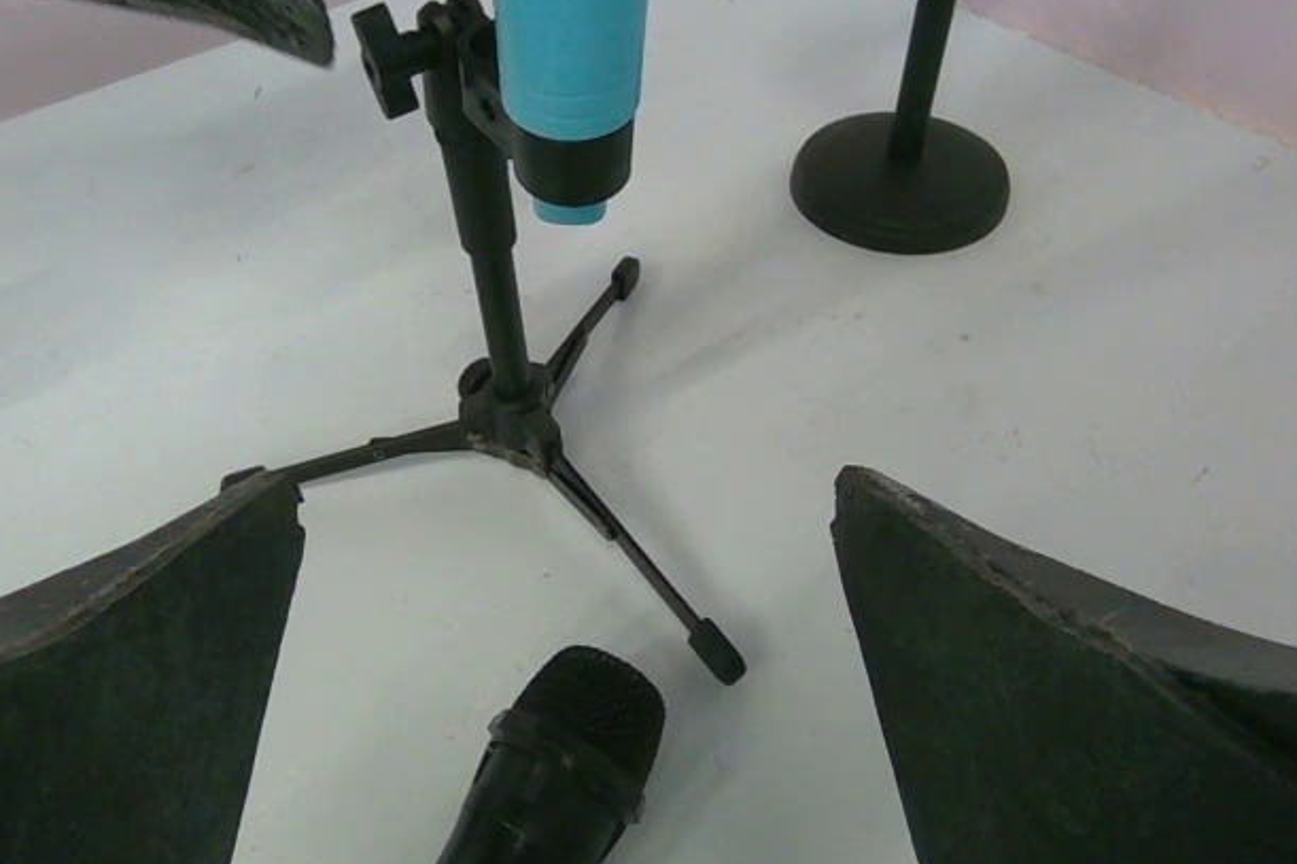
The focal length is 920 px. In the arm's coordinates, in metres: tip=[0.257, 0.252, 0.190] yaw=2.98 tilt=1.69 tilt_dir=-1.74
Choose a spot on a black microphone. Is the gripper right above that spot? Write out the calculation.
Black microphone: at (550, 805)
Going straight down, the gripper lands at: (605, 818)
Gap right in the picture: about -0.014 m
Gap up in the picture: about 0.002 m
Picture right, in the arm's axes = (cos(yaw), sin(yaw)) = (cos(2.98), sin(2.98)) = (-0.987, 0.161)
Picture up, in the arm's axes = (-sin(yaw), cos(yaw)) = (-0.161, -0.987)
Move = gap right * picture right + gap up * picture up = -0.014 * (-0.987, 0.161) + 0.002 * (-0.161, -0.987) = (0.013, -0.004) m
Target = tip + move = (0.257, 0.252) + (0.013, -0.004) = (0.270, 0.248) m
Length of the move = sqrt(0.013^2 + (-0.004)^2) = 0.014 m
Lined up (within 0.02 m)? 0.014 < 0.02, so yes
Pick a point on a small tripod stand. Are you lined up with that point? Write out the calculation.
Small tripod stand: at (506, 427)
Going straight down, the gripper lands at: (605, 818)
Gap right in the picture: about -0.035 m
Gap up in the picture: about 0.144 m
Picture right, in the arm's axes = (cos(yaw), sin(yaw)) = (cos(2.98), sin(2.98)) = (-0.987, 0.161)
Picture up, in the arm's axes = (-sin(yaw), cos(yaw)) = (-0.161, -0.987)
Move = gap right * picture right + gap up * picture up = -0.035 * (-0.987, 0.161) + 0.144 * (-0.161, -0.987) = (0.011, -0.148) m
Target = tip + move = (0.257, 0.252) + (0.011, -0.148) = (0.268, 0.104) m
Length of the move = sqrt(0.011^2 + (-0.148)^2) = 0.148 m
Lined up (within 0.02 m)? 0.148 >= 0.02, so no
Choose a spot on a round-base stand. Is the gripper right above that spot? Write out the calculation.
Round-base stand: at (901, 209)
Going straight down, the gripper lands at: (605, 818)
Gap right in the picture: about 0.153 m
Gap up in the picture: about 0.289 m
Picture right, in the arm's axes = (cos(yaw), sin(yaw)) = (cos(2.98), sin(2.98)) = (-0.987, 0.161)
Picture up, in the arm's axes = (-sin(yaw), cos(yaw)) = (-0.161, -0.987)
Move = gap right * picture right + gap up * picture up = 0.153 * (-0.987, 0.161) + 0.289 * (-0.161, -0.987) = (-0.198, -0.261) m
Target = tip + move = (0.257, 0.252) + (-0.198, -0.261) = (0.059, -0.009) m
Length of the move = sqrt((-0.198)^2 + (-0.261)^2) = 0.328 m
Lined up (within 0.02 m)? 0.328 >= 0.02, so no
